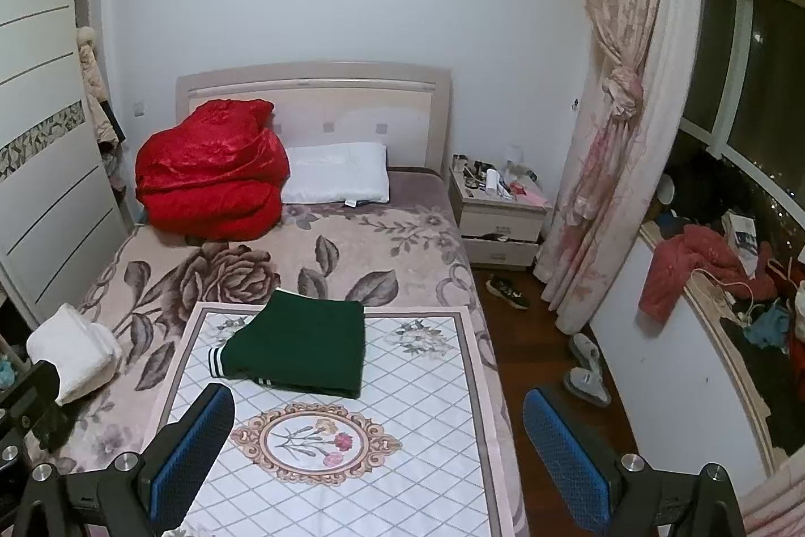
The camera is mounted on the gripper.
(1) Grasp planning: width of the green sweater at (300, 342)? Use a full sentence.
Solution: The width of the green sweater at (300, 342) is 341mm.
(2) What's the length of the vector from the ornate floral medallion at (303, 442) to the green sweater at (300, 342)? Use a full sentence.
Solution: The distance from the ornate floral medallion at (303, 442) to the green sweater at (300, 342) is 263mm.
